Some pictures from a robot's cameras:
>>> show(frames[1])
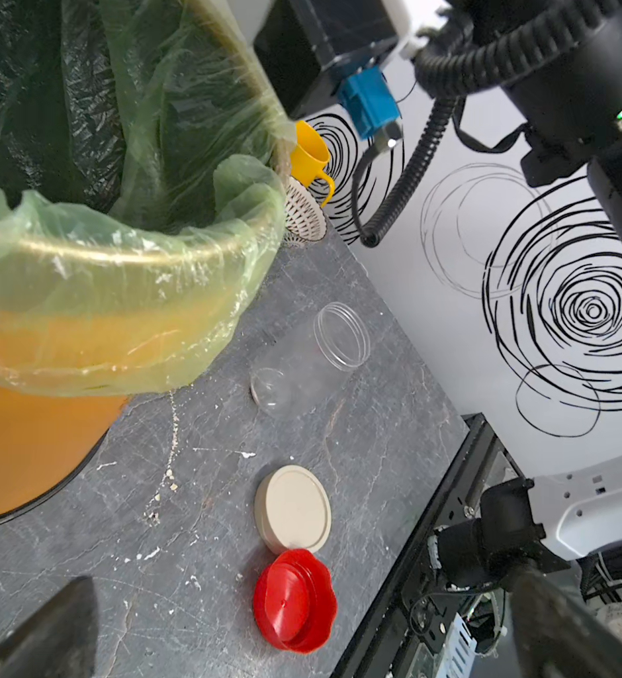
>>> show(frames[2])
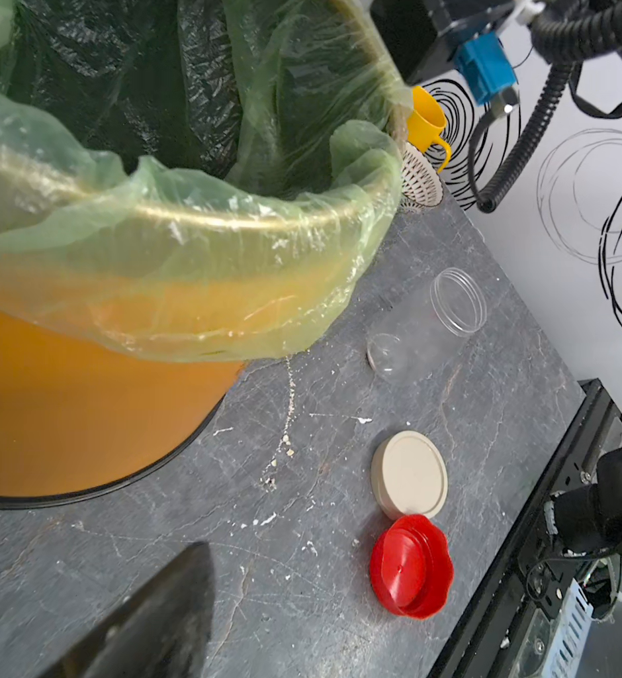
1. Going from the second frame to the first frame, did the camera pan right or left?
right
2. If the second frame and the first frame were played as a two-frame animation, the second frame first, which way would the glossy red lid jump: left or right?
left
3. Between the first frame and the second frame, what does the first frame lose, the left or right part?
left
